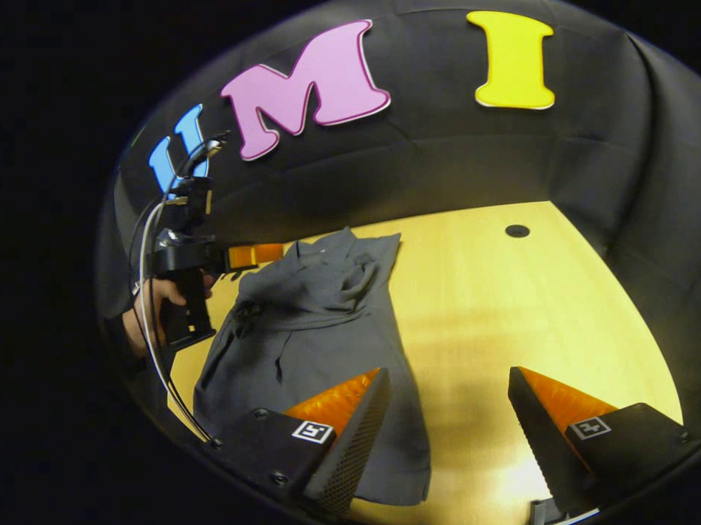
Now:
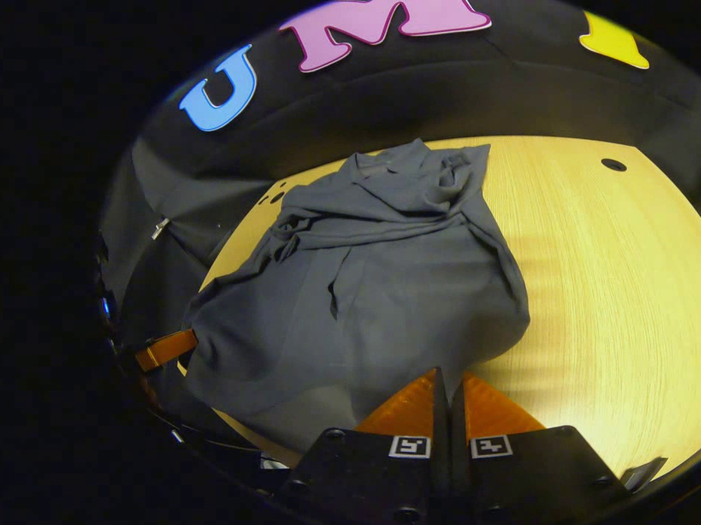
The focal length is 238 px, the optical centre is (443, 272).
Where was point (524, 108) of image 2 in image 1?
[432, 189]
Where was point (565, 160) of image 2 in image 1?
[469, 237]
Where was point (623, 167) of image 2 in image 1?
[526, 231]
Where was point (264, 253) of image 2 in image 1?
[228, 331]
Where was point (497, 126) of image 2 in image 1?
[415, 207]
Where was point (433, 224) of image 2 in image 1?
[346, 316]
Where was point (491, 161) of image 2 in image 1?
[402, 248]
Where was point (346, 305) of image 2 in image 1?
[288, 375]
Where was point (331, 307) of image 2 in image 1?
[278, 376]
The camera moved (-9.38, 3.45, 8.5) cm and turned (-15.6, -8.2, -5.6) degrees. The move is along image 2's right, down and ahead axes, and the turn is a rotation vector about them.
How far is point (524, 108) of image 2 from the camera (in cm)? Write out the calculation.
Same point in image 1: (432, 189)
Lens distortion: too large to triangulate
Estimated depth ~ 35.8 cm
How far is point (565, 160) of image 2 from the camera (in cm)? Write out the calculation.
Same point in image 1: (469, 237)
Lens distortion: too large to triangulate
Estimated depth ~ 36.5 cm
